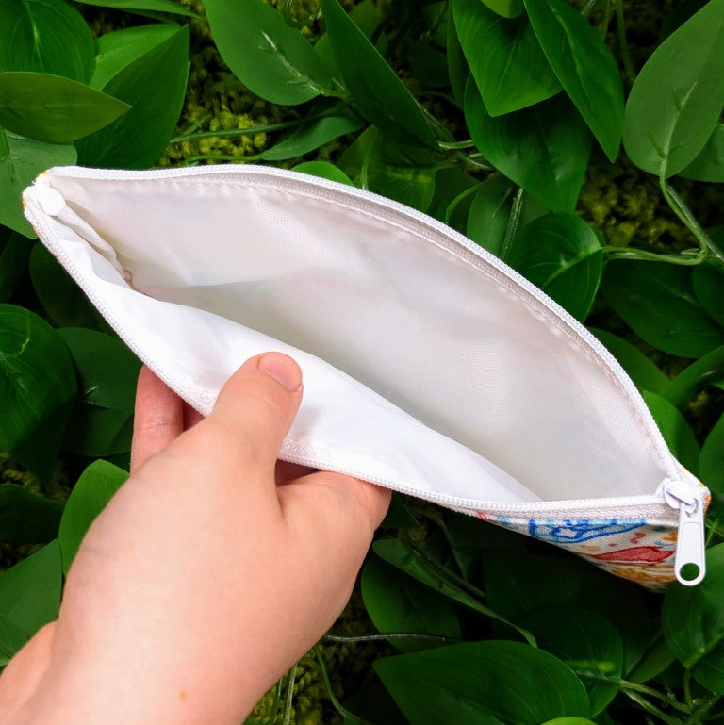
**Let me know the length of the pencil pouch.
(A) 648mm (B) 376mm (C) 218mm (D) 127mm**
C

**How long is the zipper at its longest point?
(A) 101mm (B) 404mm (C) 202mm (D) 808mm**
C

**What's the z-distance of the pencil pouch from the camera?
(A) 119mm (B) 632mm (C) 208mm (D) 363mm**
D

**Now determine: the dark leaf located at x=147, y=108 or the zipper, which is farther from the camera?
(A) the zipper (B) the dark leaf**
B

